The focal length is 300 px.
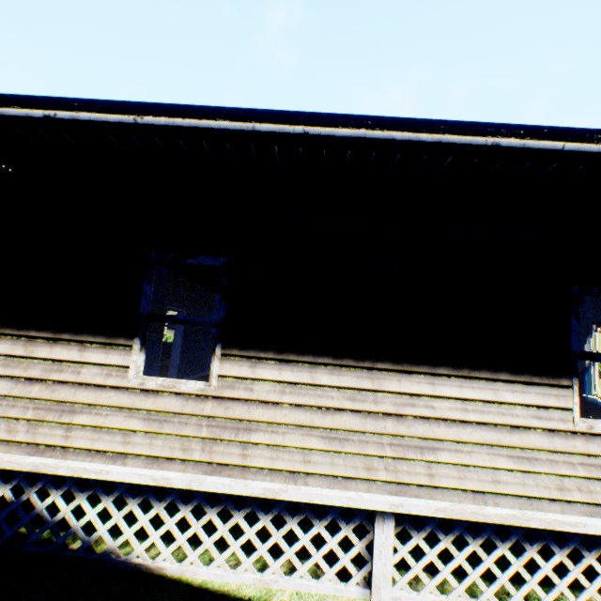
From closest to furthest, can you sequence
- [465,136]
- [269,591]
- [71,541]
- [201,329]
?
[465,136], [269,591], [71,541], [201,329]

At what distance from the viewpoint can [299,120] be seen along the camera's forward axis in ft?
8.16

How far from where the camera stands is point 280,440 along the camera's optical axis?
3.36 meters

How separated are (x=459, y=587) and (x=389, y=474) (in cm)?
135

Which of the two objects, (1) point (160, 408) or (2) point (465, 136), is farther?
(1) point (160, 408)

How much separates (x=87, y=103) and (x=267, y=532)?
527 centimetres

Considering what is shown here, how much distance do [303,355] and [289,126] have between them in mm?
2313

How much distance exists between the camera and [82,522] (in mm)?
3385

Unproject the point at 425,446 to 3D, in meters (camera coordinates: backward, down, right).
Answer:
(-3.31, 1.61, 1.38)

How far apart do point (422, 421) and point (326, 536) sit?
5.42ft

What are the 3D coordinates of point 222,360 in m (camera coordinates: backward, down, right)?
(-3.50, 0.69, -0.91)

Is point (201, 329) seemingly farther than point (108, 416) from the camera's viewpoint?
Yes

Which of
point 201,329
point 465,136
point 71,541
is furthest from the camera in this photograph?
point 201,329

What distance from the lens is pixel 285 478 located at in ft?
10.9

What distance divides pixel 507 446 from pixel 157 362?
7614mm

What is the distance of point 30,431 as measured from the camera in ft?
11.3

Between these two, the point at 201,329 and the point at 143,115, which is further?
the point at 201,329

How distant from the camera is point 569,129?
235 centimetres

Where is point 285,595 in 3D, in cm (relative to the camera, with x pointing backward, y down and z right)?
(-313, 308, -15)

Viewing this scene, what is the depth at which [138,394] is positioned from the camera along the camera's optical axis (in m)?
3.48

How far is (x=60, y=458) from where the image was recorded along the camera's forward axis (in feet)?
11.2

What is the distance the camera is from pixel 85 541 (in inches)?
132

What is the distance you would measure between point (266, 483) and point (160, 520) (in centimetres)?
210
